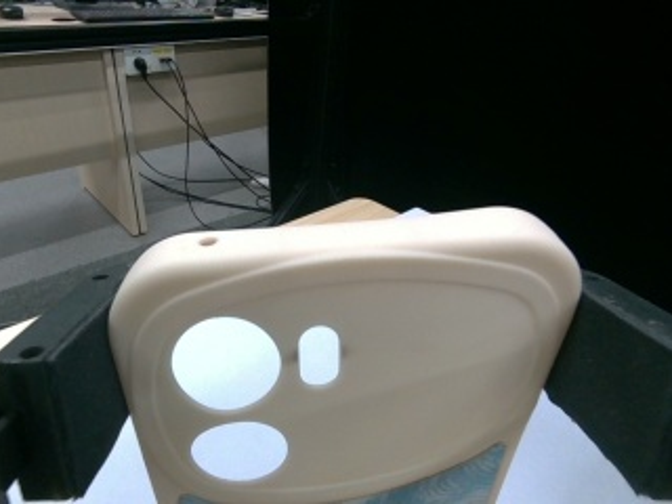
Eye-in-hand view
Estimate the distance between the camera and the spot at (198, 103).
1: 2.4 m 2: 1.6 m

2

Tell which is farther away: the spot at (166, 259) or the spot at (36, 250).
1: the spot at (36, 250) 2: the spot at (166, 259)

1

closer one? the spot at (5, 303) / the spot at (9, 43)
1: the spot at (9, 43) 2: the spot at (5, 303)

1

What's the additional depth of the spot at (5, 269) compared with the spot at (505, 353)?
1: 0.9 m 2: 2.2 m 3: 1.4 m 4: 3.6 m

3

